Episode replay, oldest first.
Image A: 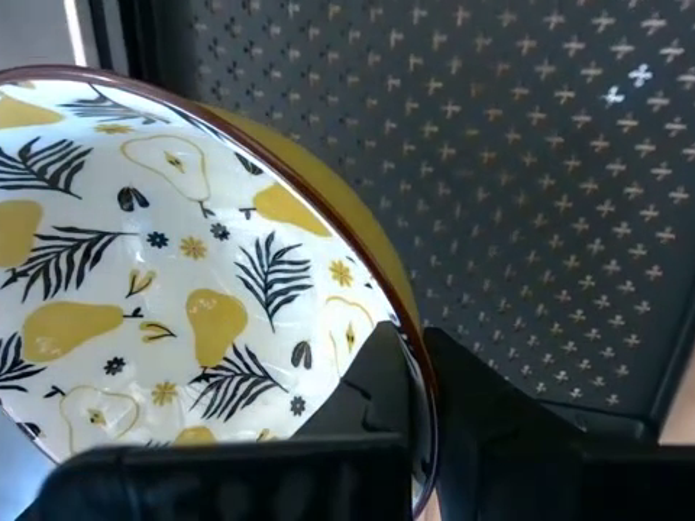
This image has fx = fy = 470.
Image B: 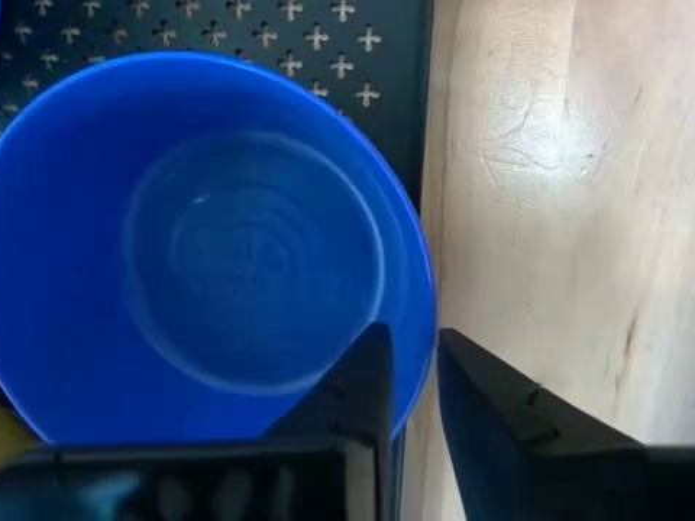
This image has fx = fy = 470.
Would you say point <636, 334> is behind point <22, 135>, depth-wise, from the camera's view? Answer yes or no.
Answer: yes
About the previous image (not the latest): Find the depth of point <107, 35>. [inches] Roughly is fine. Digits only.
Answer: 7
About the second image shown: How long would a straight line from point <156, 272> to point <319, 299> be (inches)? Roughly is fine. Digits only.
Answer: 2
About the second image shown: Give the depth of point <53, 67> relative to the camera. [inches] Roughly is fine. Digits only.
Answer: 6
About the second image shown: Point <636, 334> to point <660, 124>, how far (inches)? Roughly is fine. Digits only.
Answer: 3
